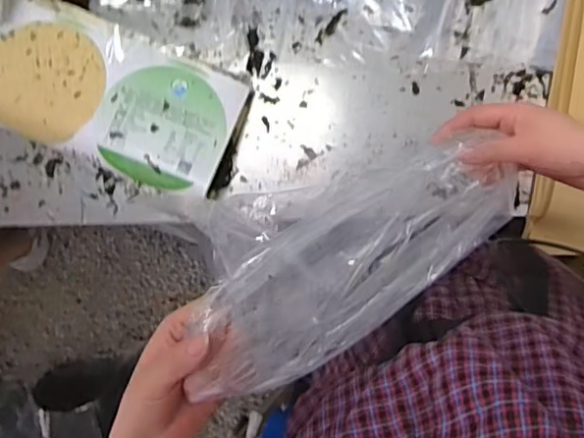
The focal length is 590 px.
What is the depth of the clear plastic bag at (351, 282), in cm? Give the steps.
Endpoints: (189, 398), (492, 133)
Physical size ≈ 30.8 cm
Size in the image = √((492 − 189)² + (398 − 133)²) = 403 px
Depth = focal length × physical size ÷ size in the image = 590 × 30.8 ÷ 403 = 45.1 cm
